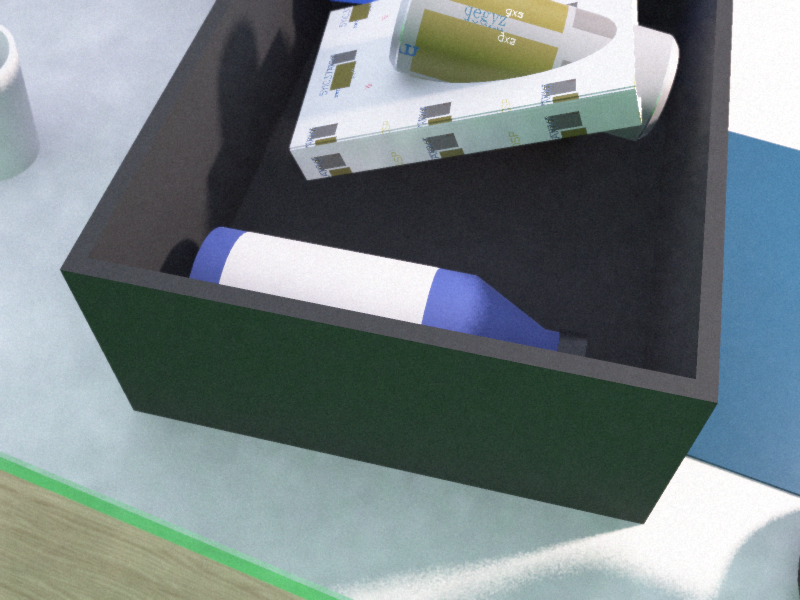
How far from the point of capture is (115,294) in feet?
1.19

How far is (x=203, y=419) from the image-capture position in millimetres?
442

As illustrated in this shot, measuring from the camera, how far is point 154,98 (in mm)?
589

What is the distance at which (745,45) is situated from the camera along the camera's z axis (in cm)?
61.9

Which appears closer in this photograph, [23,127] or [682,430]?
[682,430]

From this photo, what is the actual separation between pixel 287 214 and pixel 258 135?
0.176ft

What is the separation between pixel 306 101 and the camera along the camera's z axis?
47.0cm

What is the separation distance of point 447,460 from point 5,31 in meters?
0.35

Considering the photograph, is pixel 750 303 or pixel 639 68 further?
pixel 750 303

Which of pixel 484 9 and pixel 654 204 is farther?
pixel 654 204

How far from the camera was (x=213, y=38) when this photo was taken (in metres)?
0.44

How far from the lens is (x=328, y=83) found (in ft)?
1.55

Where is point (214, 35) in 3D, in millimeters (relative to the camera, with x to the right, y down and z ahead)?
(-93, -133, 443)

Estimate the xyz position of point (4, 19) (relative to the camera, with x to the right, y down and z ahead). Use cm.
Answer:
(-28.5, -20.2, 63.7)

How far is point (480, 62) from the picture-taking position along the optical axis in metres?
0.42

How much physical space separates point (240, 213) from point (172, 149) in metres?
0.11

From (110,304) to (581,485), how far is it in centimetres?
22.2
